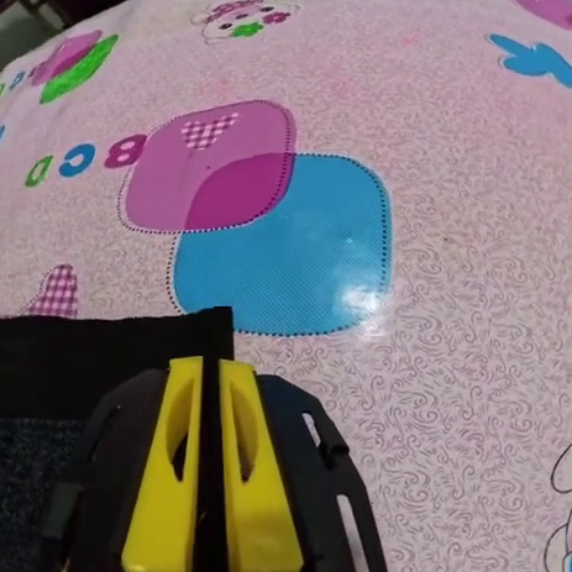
### How far back from the lens is the spot at pixel column 178, row 304?
I'd say 23.8 centimeters.

### What's the camera's distance to the spot at pixel column 5, row 414?
Around 21.3 centimeters.

### Guess how far the spot at pixel column 447, row 523 is from the lens.
Around 15.4 centimeters.

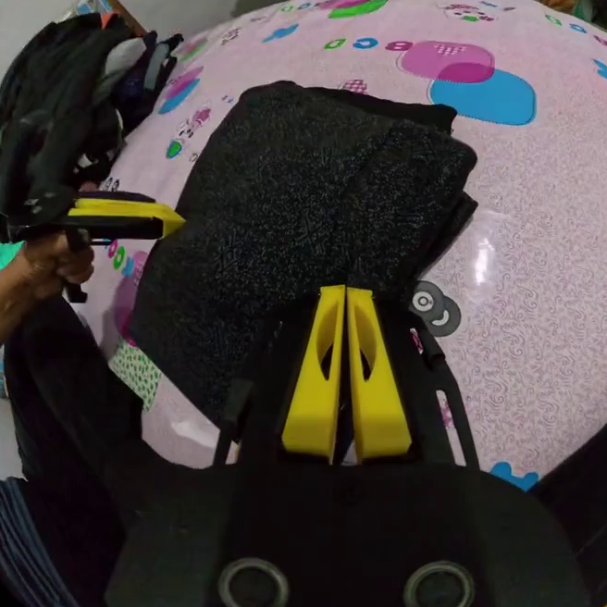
### How far back from the lens is the spot at pixel column 446, row 275?
I'd say 21.7 centimeters.

### What's the camera's distance to the spot at pixel column 567, row 397?
Around 14.5 centimeters.

### Guess how far the spot at pixel column 338, row 75 is from the lens.
Around 33.8 centimeters.

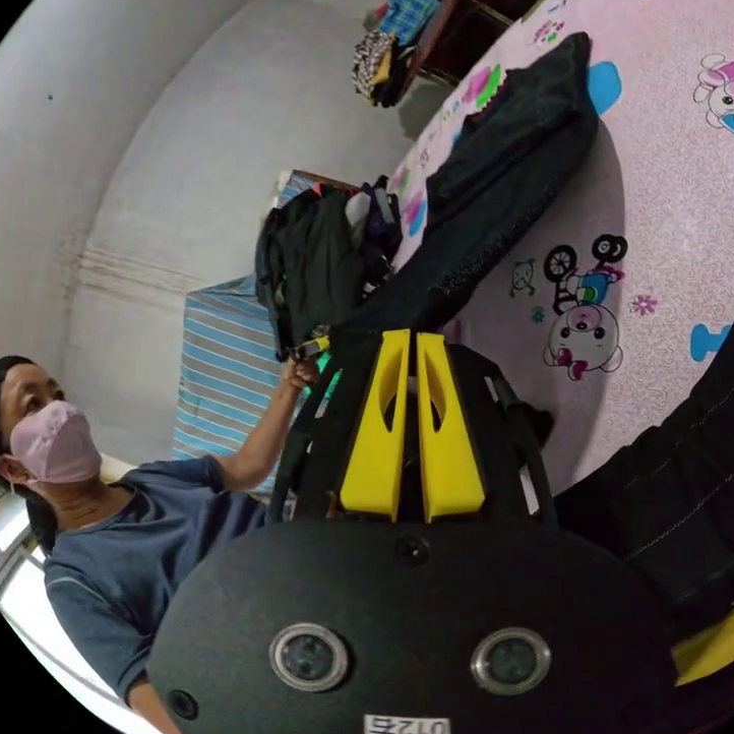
### How far back from the lens is the spot at pixel column 239, row 241?
I'd say 234.2 centimeters.

### What's the camera's distance to the spot at pixel column 391, row 187?
Around 148.8 centimeters.

### Guess how far the spot at pixel column 243, row 403 is from the lens.
Around 187.6 centimeters.

